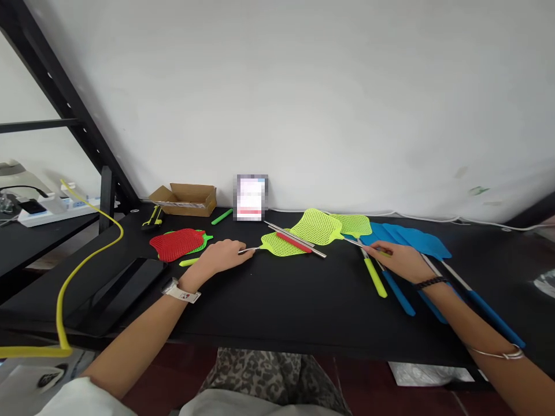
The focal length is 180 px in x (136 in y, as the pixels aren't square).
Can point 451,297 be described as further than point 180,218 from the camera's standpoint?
No

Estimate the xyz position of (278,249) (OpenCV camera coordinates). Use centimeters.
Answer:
(0.1, 11.9, 40.2)

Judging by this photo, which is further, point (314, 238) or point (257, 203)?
point (257, 203)

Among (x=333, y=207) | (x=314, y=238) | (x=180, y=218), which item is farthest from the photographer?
(x=333, y=207)

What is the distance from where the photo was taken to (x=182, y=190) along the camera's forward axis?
0.527m

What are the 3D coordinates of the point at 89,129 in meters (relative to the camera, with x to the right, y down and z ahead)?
(-0.416, -0.230, 0.374)

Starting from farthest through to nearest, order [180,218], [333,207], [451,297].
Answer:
[333,207], [180,218], [451,297]

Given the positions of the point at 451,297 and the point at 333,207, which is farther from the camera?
the point at 333,207

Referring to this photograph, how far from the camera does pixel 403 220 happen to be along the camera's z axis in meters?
0.609

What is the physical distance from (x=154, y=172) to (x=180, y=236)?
10.08 inches

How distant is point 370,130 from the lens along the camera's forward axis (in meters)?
0.448

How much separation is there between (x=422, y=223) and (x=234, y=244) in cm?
60.0

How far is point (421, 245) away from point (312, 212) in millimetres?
272

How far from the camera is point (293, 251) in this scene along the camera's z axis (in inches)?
15.81

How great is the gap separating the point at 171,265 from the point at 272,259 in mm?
206

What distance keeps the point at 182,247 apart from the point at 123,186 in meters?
0.316

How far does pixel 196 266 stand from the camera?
28.8 cm

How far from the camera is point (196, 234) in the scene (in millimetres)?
433

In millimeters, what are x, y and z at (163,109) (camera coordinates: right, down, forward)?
(-247, -282, 379)

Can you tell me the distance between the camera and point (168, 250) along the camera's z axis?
1.242 ft

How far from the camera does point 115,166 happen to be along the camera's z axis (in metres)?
0.449

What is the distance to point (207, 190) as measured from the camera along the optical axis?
0.532 m

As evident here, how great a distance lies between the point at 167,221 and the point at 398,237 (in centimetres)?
60.2
